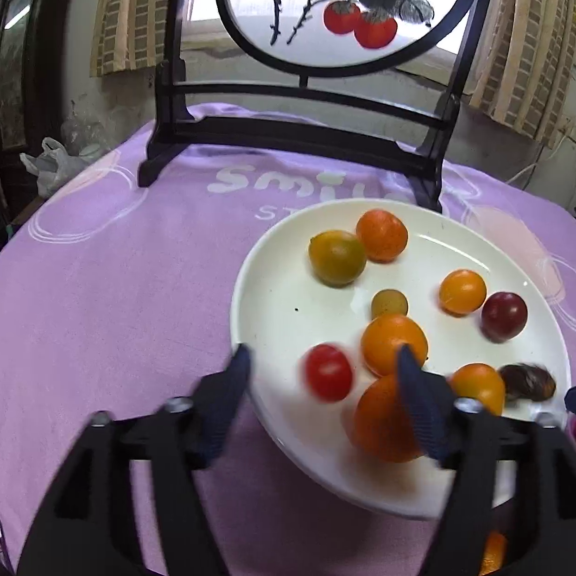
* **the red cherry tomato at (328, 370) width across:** 2.4 cm
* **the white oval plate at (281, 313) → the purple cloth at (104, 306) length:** 13.2 cm
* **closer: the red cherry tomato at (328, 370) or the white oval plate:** The red cherry tomato
